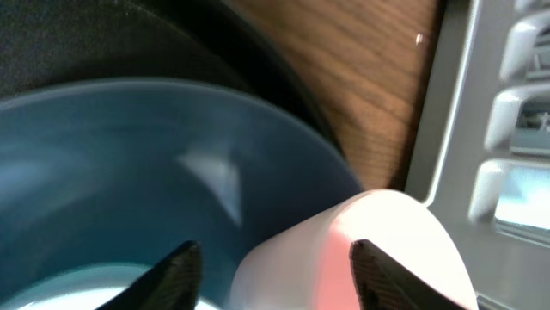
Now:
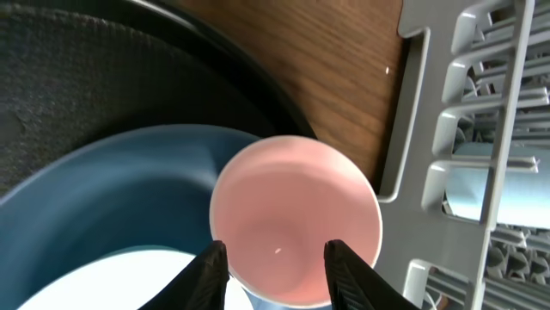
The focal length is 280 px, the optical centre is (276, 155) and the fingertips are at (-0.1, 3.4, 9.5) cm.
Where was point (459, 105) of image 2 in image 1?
[524, 84]
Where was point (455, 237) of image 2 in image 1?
[522, 264]
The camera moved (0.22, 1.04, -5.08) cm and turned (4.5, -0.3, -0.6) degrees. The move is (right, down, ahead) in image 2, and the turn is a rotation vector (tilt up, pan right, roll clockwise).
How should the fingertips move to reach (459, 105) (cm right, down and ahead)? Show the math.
Match in image 1: (524, 84)
Lens distortion: small
With the camera's turn undone = (524, 84) rotated by (-4.5, 0.3, 0.6) degrees = (523, 109)
Shift in x = 523 - 459 = 64 px
Pixels from centre = 523 - 276 = 247 px
Depth = (focal length * move right - pixels from centre * move ahead) / shift = (280 * 0.22 - 247 * (-5.08)) / 64 = (61.6 - (-1254.76)) / 64 = 1316.36 / 64 = 20.6 cm
Right of the camera = (x - centre x) * depth / focal length = (459 - 276) * 20.6 / 280 = 13.5 cm
Down from the camera = (y - centre y) * depth / focal length = (105 - 155) * 20.6 / 280 = -3.7 cm
Offset = (right, down, depth) - fingertips = (13.5, -3.7, 20.6) - (-0.1, 3.4, 9.5) = (13.6, -7.1, 11.1) cm
Between the fingers? no
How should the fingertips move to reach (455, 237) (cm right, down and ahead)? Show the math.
Match in image 1: (522, 264)
Lens distortion: small
With the camera's turn undone = (522, 264) rotated by (-4.5, 0.3, 0.6) degrees = (532, 294)
Shift in x = 532 - 455 = 77 px
Pixels from centre = 532 - 276 = 256 px
Depth = (focal length * move right - pixels from centre * move ahead) / shift = (280 * 0.22 - 256 * (-5.08)) / 77 = (61.6 - (-1300.48)) / 77 = 1362.08 / 77 = 17.7 cm
Right of the camera = (x - centre x) * depth / focal length = (455 - 276) * 17.7 / 280 = 11.3 cm
Down from the camera = (y - centre y) * depth / focal length = (237 - 155) * 17.7 / 280 = 5.2 cm
Offset = (right, down, depth) - fingertips = (11.3, 5.2, 17.7) - (-0.1, 3.4, 9.5) = (11.4, 1.8, 8.2) cm
Between the fingers? no
